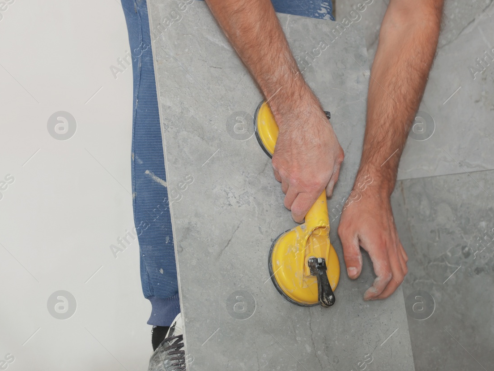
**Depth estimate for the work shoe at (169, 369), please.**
87.0 centimeters

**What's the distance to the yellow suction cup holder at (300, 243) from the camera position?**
86.4 centimeters

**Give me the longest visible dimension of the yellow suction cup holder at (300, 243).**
30.1 centimeters

